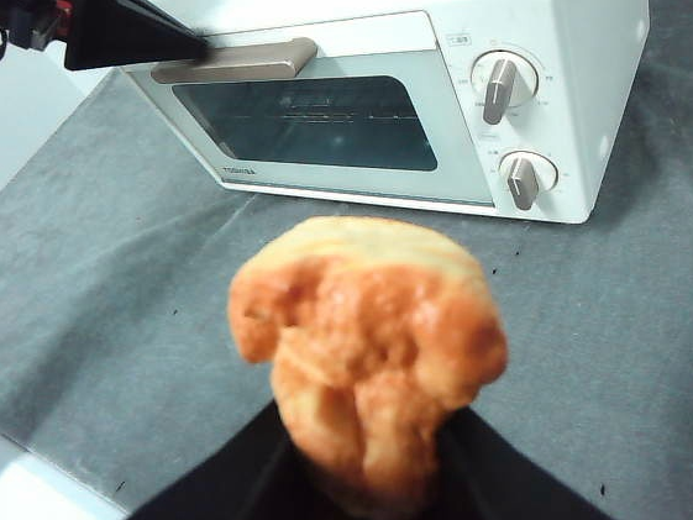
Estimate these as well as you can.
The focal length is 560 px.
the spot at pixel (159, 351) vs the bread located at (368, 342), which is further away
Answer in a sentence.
Seen from the camera, of the spot at pixel (159, 351) and the bread located at (368, 342) the further one is the spot at pixel (159, 351).
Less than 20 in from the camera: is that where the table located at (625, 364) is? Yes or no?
yes
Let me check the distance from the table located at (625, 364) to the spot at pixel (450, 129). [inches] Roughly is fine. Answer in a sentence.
The real-world distance between the table located at (625, 364) and the spot at pixel (450, 129) is approximately 7 in.
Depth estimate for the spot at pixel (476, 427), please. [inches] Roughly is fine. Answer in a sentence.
From where the picture was taken, the spot at pixel (476, 427) is about 4 in away.
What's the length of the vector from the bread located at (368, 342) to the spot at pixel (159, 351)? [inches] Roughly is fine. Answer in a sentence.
Between the bread located at (368, 342) and the spot at pixel (159, 351), the distance is 18 in.
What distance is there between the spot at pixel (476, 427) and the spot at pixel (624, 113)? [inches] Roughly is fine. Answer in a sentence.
The distance separating the spot at pixel (476, 427) and the spot at pixel (624, 113) is roughly 17 in.
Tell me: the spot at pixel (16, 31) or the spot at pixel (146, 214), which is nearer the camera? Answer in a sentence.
Between the spot at pixel (16, 31) and the spot at pixel (146, 214), the lens is nearest to the spot at pixel (16, 31).
